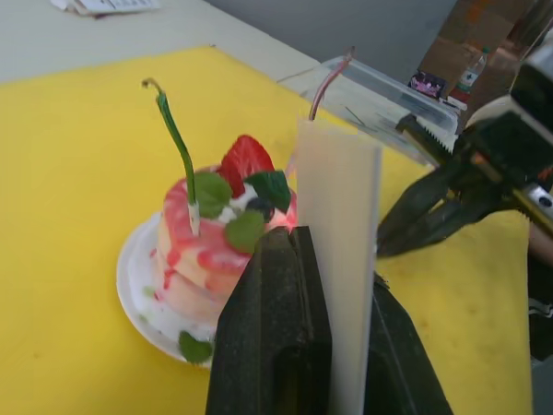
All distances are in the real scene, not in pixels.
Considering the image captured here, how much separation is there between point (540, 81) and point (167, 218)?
181 mm

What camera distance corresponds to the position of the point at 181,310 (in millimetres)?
178

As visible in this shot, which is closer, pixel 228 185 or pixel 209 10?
pixel 228 185

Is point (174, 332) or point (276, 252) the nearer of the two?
point (276, 252)

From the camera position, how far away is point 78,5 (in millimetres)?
488

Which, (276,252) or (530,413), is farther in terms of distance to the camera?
(530,413)

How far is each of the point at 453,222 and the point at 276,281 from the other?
0.499ft

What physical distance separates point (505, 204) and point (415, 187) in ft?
0.151

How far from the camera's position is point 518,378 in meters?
0.253

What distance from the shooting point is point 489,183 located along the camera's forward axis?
0.187m

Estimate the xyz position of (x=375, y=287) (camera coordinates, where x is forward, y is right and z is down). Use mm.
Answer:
(69, 18, 15)

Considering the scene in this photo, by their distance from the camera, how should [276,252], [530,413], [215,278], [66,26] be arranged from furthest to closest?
[66,26] > [530,413] > [215,278] > [276,252]

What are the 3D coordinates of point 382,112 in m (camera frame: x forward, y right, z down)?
(0.543, 0.157, -0.140)

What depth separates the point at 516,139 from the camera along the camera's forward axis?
181 millimetres

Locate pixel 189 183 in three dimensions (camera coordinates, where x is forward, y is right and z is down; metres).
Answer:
(0.164, -0.040, -0.011)

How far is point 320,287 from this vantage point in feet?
0.218

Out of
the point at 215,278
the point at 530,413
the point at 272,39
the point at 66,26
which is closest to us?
the point at 215,278

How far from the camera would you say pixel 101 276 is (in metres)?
0.209

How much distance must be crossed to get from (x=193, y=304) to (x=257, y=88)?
0.364 metres

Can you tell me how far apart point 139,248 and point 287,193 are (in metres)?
0.091

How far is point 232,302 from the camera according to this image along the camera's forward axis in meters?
0.065

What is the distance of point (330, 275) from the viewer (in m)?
0.063

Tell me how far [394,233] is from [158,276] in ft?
0.410
